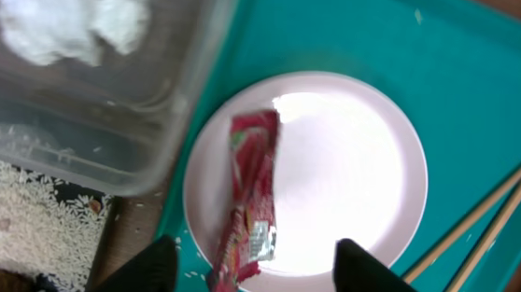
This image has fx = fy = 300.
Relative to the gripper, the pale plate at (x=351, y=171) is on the right.
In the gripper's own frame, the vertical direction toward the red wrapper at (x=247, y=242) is down.
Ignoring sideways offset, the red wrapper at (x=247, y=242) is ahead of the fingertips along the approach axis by 10.6 cm.
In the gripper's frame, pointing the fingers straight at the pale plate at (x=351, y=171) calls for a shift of 7.7 cm to the right and 5.6 cm down.
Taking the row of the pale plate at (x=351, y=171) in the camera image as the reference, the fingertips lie below it.
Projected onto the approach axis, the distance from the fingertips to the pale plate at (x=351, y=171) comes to 14.1 cm.
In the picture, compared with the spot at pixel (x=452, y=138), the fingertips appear lower.
